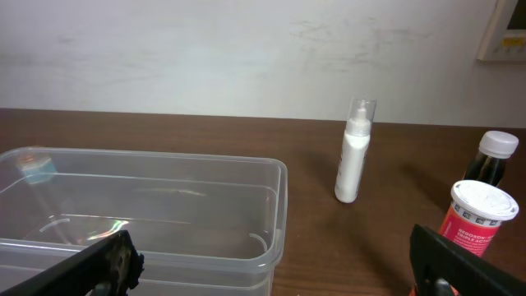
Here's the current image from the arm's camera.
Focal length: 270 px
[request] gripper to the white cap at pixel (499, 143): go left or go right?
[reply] right
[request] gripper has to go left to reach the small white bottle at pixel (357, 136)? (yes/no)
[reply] no
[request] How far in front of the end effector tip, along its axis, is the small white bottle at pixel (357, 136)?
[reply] 22.5 cm
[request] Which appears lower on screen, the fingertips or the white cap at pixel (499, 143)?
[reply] the fingertips
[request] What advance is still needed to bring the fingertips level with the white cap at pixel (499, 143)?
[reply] 19.1 cm
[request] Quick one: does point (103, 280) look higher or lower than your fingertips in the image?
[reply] lower
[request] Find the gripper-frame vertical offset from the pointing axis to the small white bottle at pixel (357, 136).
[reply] down by 4.9 cm
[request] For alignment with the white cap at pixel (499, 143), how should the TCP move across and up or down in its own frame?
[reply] right by 25.6 cm; down by 4.3 cm
